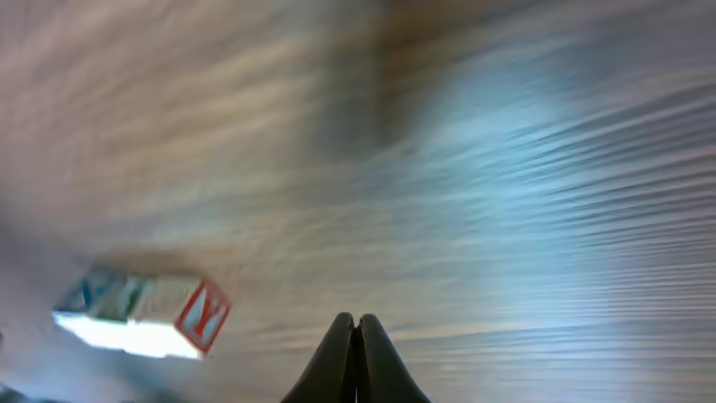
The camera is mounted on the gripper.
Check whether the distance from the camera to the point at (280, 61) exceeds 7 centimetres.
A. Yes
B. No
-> A. Yes
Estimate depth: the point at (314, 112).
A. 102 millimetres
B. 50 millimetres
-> A. 102 millimetres
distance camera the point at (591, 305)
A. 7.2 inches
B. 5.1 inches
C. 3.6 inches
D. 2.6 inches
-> B. 5.1 inches
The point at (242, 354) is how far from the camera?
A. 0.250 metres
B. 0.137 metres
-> A. 0.250 metres
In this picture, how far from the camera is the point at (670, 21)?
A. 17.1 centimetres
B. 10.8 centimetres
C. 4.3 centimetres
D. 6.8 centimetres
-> D. 6.8 centimetres
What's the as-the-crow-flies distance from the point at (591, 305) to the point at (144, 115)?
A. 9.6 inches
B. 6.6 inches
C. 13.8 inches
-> B. 6.6 inches
